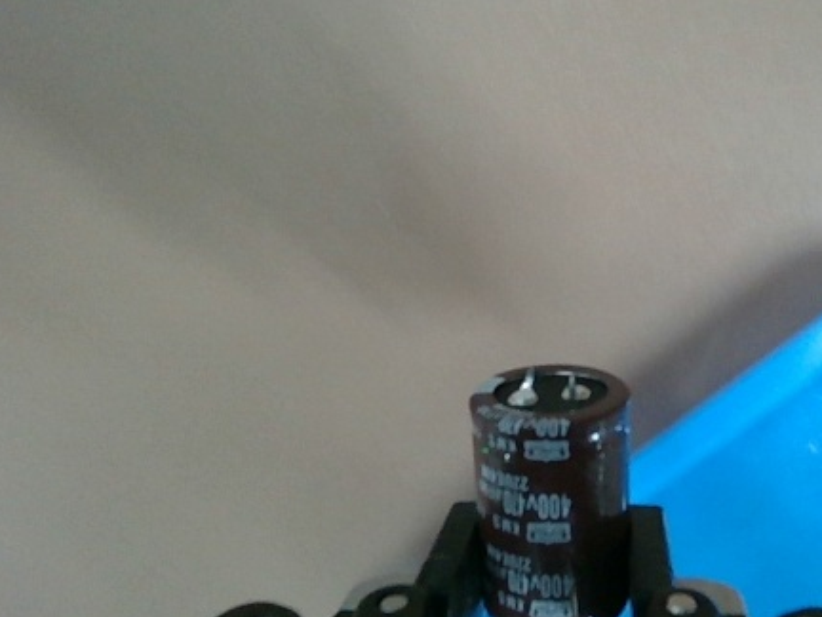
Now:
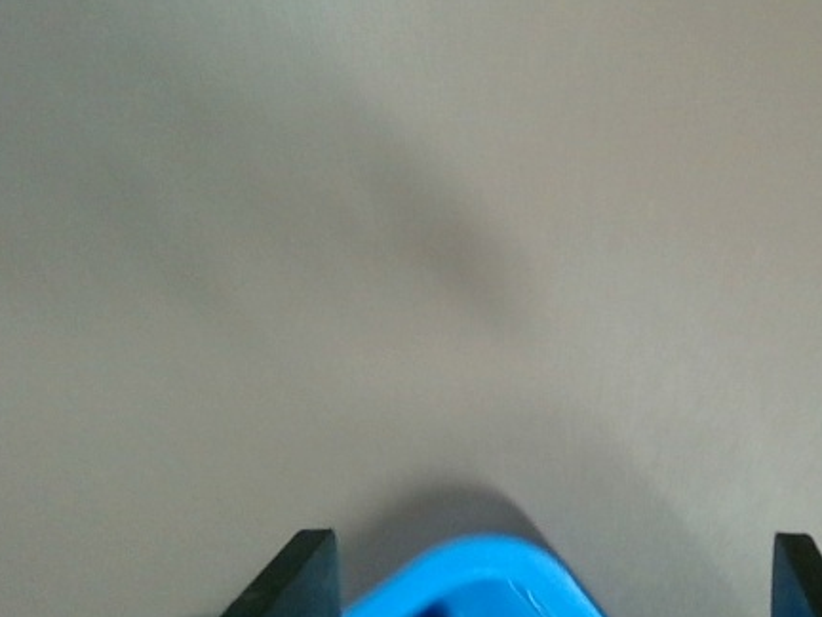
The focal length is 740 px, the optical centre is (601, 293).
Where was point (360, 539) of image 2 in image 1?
[739, 309]
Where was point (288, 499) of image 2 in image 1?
[665, 270]
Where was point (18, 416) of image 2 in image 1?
[411, 195]
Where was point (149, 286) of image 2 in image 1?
[517, 50]
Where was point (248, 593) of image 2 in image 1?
on the gripper
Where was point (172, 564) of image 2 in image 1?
[559, 337]
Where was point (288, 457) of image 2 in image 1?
[664, 226]
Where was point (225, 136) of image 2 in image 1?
out of view
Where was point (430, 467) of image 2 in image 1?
[811, 230]
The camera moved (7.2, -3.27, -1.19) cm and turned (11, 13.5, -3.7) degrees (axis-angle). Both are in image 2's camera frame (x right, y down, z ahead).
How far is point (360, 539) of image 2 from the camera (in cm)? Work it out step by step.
Match in image 1: (739, 309)
Lens distortion: small
Without the rotation = (739, 309) rotated by (-11, -13.5, 3.7) degrees = (558, 456)
Shift in x = 558 − 360 = 198 px
Pixels from centre = 558 − 601 = -43 px
Depth = (focal length × move right − pixels from centre × move ahead) ÷ shift = (740 × 7.2 − (-43) × (-1.19)) ÷ 198 = (5328 − 51.17) ÷ 198 = 5276.83 ÷ 198 = 26.7 cm
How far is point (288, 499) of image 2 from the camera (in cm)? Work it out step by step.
Match in image 1: (665, 270)
Lens distortion: small
Without the rotation = (665, 270) rotated by (-11, -13.5, 3.7) degrees = (486, 413)
Shift in x = 486 − 288 = 198 px
Pixels from centre = 486 − 601 = -115 px
Depth = (focal length × move right − pixels from centre × move ahead) ÷ shift = (740 × 7.2 − (-115) × (-1.19)) ÷ 198 = (5328 − 136.85) ÷ 198 = 5191.15 ÷ 198 = 26.2 cm
